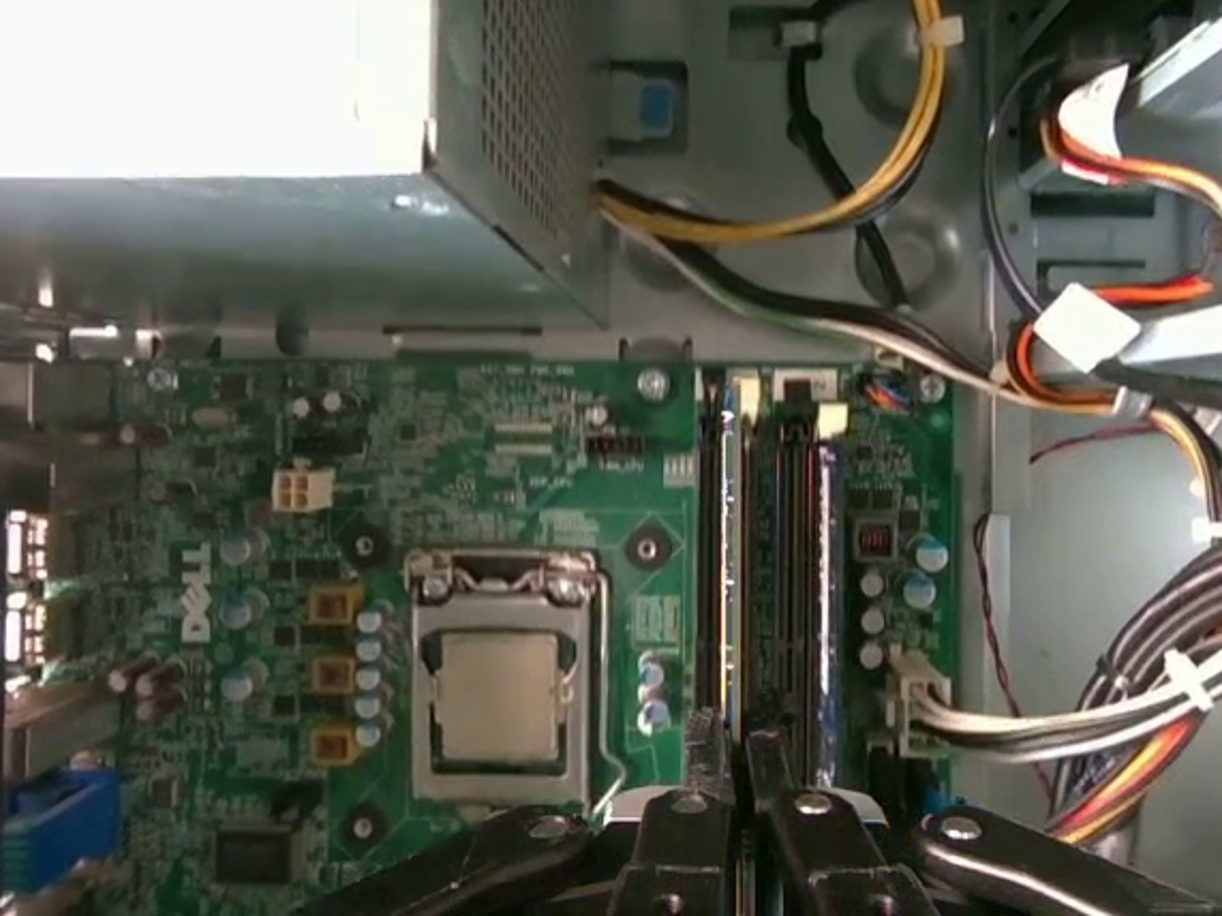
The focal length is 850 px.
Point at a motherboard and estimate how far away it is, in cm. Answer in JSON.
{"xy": [369, 606], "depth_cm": 22.4}
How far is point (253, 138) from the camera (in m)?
0.083
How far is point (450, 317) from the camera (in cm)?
21.1
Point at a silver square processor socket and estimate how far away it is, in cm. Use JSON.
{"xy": [497, 685], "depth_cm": 21.9}
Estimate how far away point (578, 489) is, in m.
0.225
